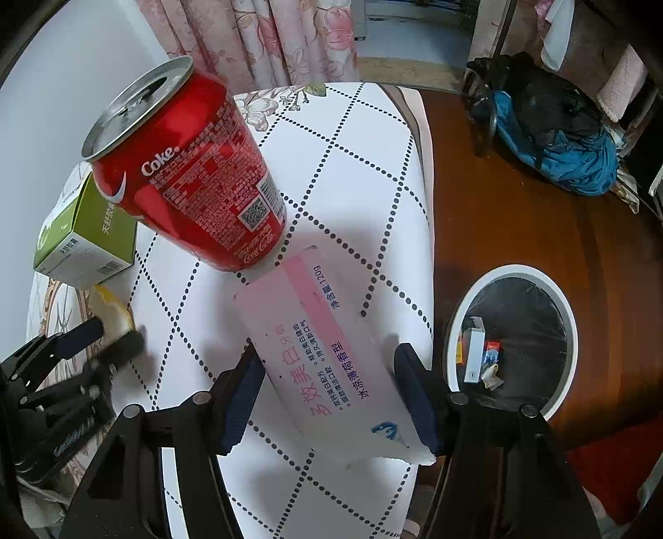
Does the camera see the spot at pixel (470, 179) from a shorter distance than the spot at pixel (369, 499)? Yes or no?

no

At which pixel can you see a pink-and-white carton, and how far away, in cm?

(327, 353), 10.0 centimeters

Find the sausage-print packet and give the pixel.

I can't tell, because I don't see any sausage-print packet.

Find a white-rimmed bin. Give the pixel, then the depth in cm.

(514, 274), 29.5 centimeters

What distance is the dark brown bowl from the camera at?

I can't tell, because I don't see any dark brown bowl.

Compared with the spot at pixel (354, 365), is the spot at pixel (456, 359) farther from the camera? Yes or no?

yes

